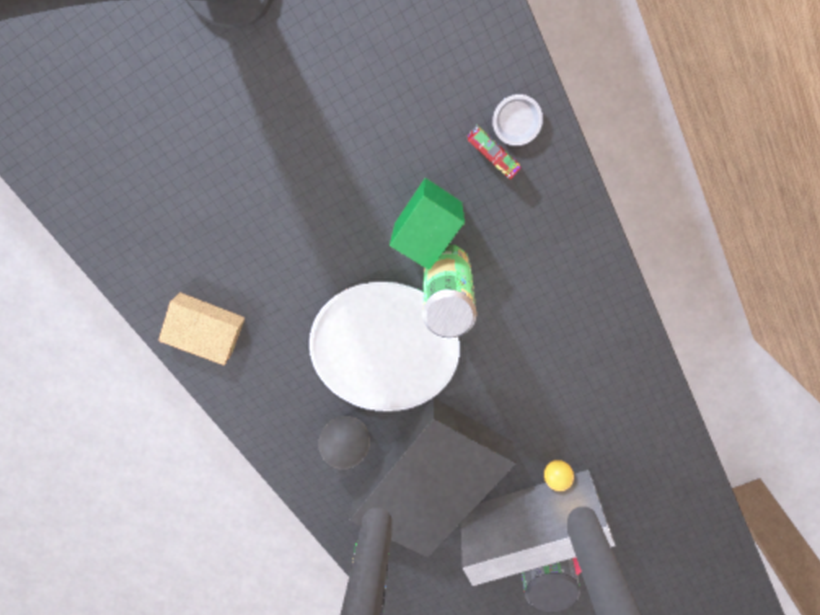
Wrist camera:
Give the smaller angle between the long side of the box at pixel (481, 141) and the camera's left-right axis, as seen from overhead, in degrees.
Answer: 40 deg
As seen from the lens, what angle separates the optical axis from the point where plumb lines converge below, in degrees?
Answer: 27 deg
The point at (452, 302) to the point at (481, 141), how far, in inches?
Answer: 6.7 in
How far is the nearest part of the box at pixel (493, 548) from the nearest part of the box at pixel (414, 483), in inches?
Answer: 0.5 in
